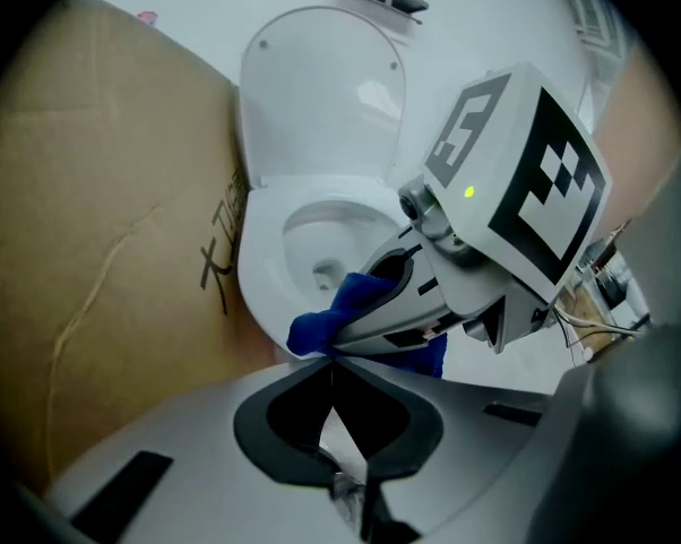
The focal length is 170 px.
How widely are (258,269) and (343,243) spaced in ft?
1.04

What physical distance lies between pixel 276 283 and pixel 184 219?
0.12 m

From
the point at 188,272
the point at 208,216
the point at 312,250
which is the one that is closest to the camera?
the point at 188,272

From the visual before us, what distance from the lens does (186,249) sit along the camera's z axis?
119 mm

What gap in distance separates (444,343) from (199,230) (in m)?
0.27

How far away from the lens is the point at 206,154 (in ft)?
0.53

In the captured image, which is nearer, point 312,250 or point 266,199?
point 266,199

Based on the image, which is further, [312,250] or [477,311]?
[312,250]

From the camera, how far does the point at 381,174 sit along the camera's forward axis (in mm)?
425

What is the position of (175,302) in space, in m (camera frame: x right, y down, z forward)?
(-0.121, 0.023, 0.095)

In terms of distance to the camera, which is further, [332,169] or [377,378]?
[332,169]

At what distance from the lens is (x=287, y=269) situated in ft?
0.74

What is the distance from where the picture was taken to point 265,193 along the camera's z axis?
0.33 m

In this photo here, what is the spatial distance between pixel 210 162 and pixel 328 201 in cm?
24.8

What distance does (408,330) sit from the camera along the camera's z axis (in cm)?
11.1

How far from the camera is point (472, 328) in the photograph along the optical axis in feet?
0.39

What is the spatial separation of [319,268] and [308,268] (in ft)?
0.22

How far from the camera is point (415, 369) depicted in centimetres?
12.3

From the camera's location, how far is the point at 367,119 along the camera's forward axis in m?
0.31

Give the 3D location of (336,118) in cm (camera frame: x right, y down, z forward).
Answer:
(-0.5, -33.8, 30.0)

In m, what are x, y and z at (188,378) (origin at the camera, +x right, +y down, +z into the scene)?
(-0.106, 0.076, 0.084)

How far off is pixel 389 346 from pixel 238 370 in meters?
0.18

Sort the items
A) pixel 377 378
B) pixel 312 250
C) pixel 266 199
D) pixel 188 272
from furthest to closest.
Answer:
pixel 312 250
pixel 266 199
pixel 188 272
pixel 377 378
